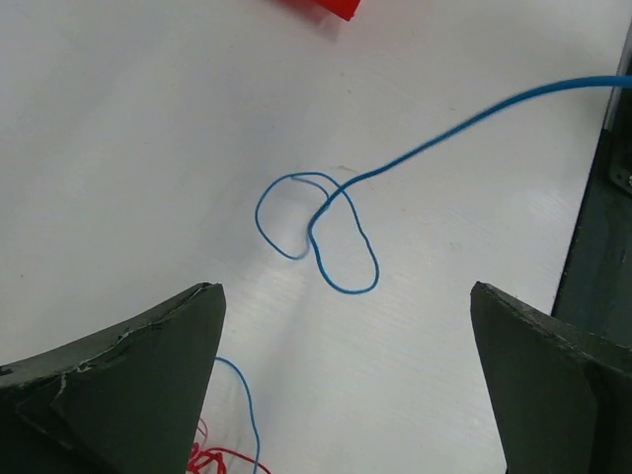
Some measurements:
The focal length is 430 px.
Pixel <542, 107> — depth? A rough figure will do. 42 cm
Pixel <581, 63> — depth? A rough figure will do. 45 cm
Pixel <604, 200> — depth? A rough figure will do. 42 cm
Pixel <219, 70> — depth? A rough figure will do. 34 cm
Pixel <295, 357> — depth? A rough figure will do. 31 cm
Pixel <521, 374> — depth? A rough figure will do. 10 cm
